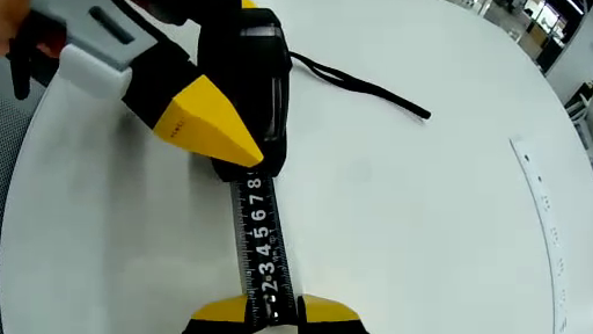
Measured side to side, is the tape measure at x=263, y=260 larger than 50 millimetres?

no

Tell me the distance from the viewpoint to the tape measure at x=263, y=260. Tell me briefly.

The depth is 120 millimetres.

